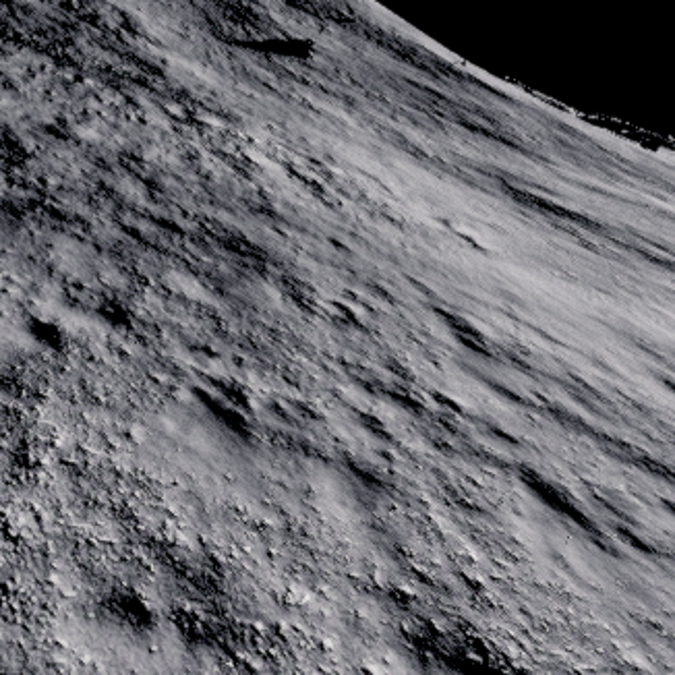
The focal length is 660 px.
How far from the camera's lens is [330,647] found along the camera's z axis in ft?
17.2

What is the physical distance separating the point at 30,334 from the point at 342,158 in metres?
17.9

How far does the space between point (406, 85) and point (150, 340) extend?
4333 centimetres

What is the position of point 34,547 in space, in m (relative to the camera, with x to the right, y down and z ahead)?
(-2.30, 1.57, 4.98)

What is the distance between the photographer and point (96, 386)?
703 cm

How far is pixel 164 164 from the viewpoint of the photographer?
1558 cm

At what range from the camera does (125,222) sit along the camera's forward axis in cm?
1158

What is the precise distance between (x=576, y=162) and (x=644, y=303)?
32.4 m

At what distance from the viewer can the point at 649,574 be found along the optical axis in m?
7.65

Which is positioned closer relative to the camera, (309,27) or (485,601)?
(485,601)

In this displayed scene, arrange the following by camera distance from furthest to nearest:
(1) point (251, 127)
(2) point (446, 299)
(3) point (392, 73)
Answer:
(3) point (392, 73) → (1) point (251, 127) → (2) point (446, 299)

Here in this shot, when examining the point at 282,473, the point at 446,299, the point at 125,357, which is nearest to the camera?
the point at 282,473

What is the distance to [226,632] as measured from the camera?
197 inches

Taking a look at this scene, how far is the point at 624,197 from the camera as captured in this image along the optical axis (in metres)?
41.2

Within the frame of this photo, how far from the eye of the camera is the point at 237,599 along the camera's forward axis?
5.28 m

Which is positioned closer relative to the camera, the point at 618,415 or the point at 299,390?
the point at 299,390

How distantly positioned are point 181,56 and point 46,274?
24671 mm

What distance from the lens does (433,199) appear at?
901 inches

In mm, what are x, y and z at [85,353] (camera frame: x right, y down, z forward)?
(-2947, 164, 7528)

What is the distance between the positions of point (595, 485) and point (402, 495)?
309 cm

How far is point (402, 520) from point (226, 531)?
1.91 m

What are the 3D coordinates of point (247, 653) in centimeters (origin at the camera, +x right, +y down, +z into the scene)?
(-67, 222, 492)
